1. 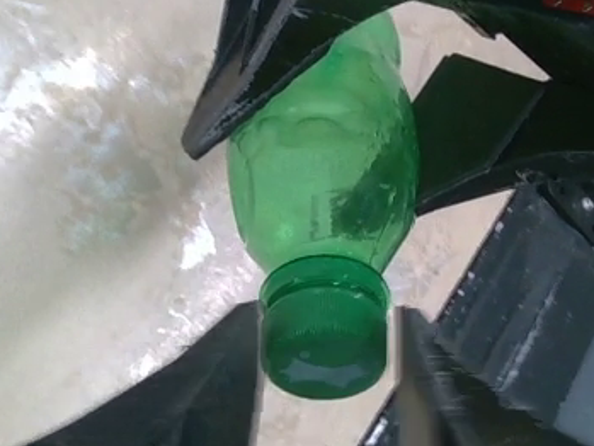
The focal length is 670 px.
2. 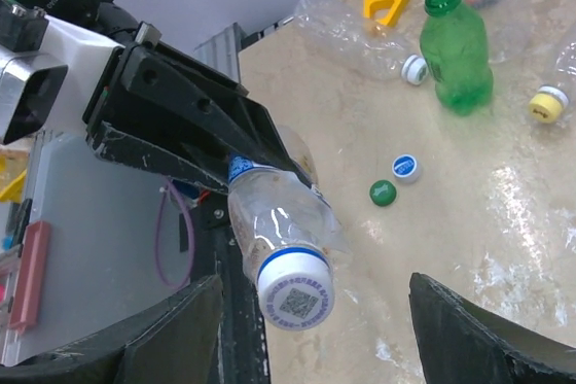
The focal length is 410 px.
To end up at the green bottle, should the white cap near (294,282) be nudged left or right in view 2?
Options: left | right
right
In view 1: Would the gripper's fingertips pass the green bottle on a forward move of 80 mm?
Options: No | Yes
Yes
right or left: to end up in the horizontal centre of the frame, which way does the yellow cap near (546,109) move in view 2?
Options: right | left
left
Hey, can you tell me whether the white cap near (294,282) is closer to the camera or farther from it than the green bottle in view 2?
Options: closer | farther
closer
